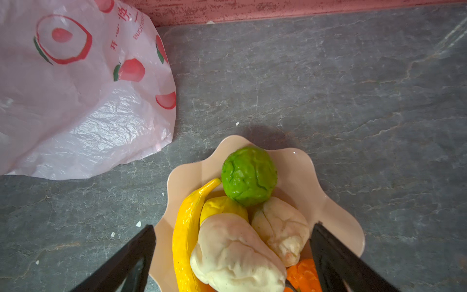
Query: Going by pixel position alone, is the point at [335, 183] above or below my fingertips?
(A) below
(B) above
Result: B
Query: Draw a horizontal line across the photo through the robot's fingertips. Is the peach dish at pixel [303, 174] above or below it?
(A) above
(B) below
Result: A
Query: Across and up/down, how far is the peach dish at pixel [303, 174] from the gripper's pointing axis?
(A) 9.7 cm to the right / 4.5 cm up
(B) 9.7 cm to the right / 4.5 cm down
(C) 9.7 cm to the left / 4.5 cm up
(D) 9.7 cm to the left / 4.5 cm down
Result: B
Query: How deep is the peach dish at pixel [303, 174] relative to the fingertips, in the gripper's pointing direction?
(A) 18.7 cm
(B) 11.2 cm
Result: B
